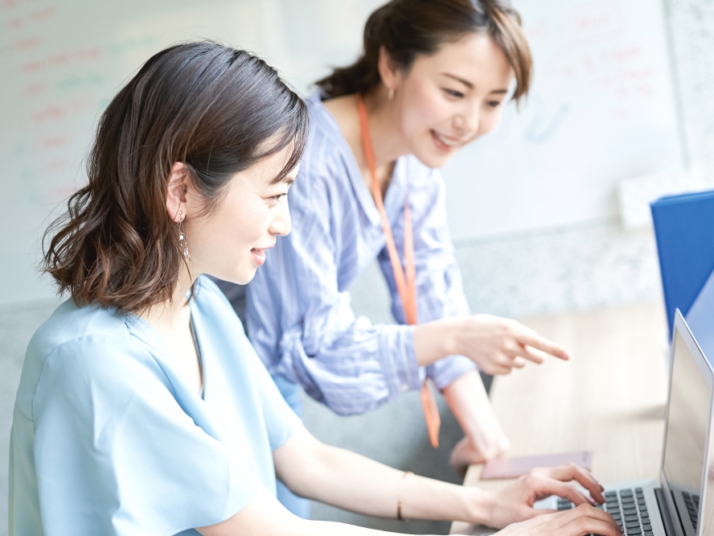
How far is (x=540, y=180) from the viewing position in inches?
80.1

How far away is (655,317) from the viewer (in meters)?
1.84

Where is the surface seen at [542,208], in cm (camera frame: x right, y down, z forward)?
(51, -16, 205)

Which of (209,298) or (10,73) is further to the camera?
(10,73)

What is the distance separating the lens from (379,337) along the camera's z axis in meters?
1.15

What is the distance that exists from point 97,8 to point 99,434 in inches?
70.7

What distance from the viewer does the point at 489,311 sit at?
2164 millimetres

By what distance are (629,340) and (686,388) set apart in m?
0.91

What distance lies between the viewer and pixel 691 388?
75 cm

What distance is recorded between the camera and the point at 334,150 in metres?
1.25

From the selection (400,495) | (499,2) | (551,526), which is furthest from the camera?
(499,2)

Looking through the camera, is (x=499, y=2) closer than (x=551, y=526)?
No

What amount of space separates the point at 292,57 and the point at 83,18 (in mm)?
636

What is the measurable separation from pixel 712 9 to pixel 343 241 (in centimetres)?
123

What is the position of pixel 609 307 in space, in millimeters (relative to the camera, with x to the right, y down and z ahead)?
(699, 108, 2059)

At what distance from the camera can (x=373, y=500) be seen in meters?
0.99

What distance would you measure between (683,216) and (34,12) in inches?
75.8

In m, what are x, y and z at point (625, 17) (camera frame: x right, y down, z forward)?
(0.69, -0.64, 1.91)

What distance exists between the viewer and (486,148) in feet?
6.70

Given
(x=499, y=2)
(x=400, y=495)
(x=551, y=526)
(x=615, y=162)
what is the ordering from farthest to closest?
(x=615, y=162)
(x=499, y=2)
(x=400, y=495)
(x=551, y=526)

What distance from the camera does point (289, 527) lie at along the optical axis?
75cm

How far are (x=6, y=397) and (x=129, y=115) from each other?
1939 millimetres

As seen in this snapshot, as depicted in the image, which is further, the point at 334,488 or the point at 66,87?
the point at 66,87
